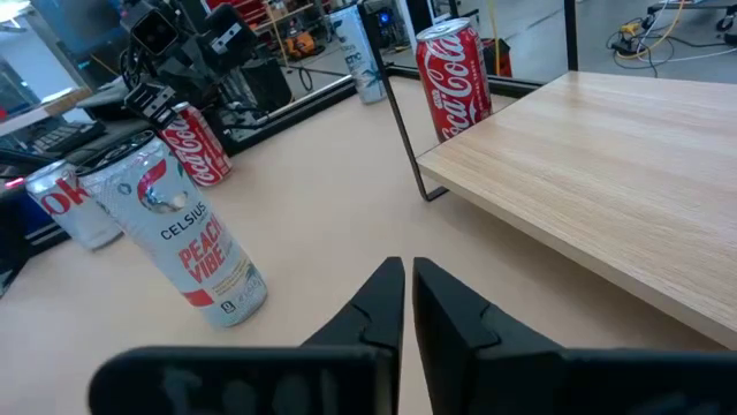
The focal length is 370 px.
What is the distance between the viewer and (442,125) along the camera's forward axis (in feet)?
1.354

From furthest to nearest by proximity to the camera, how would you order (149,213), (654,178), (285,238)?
(285,238) → (149,213) → (654,178)

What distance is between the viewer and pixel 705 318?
0.470 ft

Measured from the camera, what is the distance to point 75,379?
0.965 ft

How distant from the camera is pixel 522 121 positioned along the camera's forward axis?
31.1 centimetres

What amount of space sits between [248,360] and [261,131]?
2.325 feet

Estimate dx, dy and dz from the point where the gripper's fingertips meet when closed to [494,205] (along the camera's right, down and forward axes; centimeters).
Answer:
(6.6, -2.1, 12.8)

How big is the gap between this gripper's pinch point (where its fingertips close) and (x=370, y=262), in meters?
0.188

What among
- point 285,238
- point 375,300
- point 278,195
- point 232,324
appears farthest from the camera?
point 278,195

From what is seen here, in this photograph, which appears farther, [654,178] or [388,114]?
[388,114]

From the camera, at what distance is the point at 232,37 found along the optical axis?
0.505 metres

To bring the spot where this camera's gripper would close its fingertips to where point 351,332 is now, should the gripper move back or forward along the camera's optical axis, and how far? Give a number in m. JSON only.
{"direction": "back", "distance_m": 0.046}

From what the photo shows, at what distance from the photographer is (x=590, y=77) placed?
1.117ft

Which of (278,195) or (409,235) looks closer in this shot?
(409,235)

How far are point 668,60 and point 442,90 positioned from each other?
184.0 cm

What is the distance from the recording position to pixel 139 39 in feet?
1.545

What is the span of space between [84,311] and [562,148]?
469 mm

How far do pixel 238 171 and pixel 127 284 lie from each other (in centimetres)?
24.2

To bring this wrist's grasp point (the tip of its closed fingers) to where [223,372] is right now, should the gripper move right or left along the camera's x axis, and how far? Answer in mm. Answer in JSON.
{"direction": "left", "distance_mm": 24}

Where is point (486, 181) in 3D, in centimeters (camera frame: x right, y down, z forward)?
(7.6, -1.9, 25.4)

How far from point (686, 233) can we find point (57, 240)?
783mm

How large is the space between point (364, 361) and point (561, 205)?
0.205 m

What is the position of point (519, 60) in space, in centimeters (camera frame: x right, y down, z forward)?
(88.8, -90.8, 226.8)

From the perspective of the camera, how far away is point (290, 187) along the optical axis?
1.547ft

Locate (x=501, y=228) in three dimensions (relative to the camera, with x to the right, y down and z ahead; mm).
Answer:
(96, 15, 282)

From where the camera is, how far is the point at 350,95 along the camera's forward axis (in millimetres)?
751
